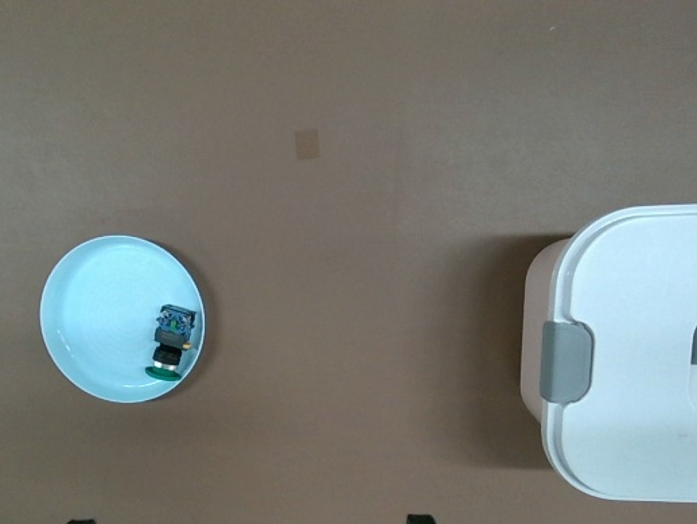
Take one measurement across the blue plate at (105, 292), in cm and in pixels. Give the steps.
Physical span ≈ 18.4 cm
Edges: (122, 236), (122, 402)
Span in the image = 402 − 236 = 166 px
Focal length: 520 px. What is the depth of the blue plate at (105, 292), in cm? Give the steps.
Distance from the camera = focal length × physical span ÷ span in the image = 520 × 18.4 ÷ 166 = 57.6 cm
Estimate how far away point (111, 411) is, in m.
0.608
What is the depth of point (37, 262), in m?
0.586
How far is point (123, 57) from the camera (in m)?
0.544
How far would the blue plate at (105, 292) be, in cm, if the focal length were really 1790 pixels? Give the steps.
Distance from the camera = focal length × physical span ÷ span in the image = 1790 × 18.4 ÷ 166 = 198.4 cm
